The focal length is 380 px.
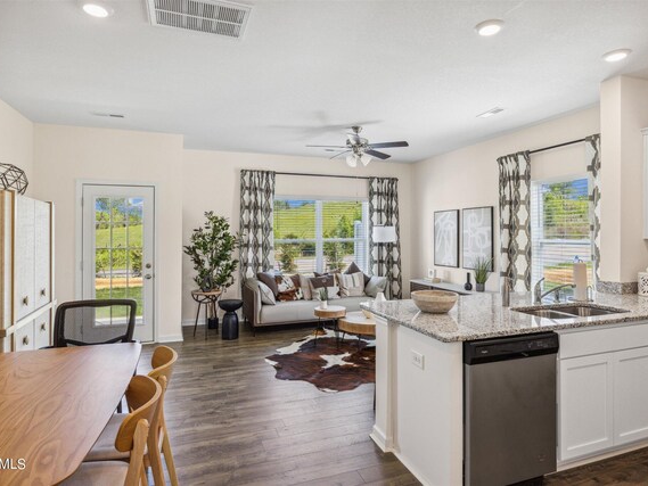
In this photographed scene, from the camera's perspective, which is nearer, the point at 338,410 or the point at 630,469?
the point at 630,469

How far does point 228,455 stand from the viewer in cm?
248

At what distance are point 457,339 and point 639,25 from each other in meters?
2.44

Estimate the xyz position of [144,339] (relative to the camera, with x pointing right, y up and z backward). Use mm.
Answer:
(-2401, -1293, -5096)

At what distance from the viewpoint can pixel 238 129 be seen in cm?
490

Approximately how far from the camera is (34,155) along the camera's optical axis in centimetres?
471

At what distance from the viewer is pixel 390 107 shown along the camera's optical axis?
406 centimetres

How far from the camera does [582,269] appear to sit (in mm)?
2917

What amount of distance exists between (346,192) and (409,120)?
261 cm

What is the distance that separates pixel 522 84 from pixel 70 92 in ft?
14.0

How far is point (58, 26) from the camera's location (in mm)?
2542

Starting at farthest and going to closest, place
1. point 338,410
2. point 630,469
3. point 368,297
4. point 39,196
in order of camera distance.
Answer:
point 368,297 > point 39,196 > point 338,410 > point 630,469

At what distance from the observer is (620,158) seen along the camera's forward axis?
3186 mm

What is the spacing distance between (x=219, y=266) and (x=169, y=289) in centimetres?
77

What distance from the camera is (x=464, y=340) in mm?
1959

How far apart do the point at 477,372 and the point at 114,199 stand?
15.8ft

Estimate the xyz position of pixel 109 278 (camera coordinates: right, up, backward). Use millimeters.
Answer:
(-2789, -460, -4981)

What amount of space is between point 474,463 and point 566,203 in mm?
3628

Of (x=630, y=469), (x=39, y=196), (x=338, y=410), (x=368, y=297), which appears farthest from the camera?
(x=368, y=297)

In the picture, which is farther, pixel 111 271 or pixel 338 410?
pixel 111 271

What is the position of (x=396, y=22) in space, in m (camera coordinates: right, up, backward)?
(0.47, 1.43, -2.44)

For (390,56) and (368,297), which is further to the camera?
(368,297)

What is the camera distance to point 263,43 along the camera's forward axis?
107 inches
